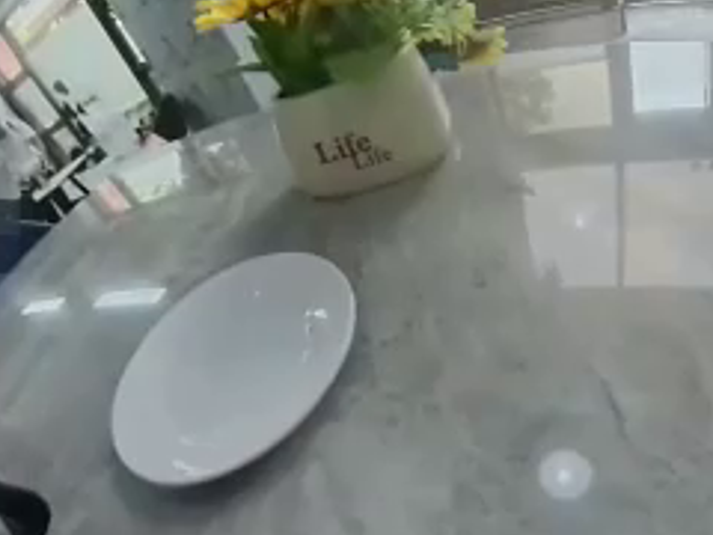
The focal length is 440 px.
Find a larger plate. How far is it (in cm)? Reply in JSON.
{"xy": [239, 364], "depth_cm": 23.8}
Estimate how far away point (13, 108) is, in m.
4.317
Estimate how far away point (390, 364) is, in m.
0.196
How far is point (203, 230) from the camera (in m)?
0.384
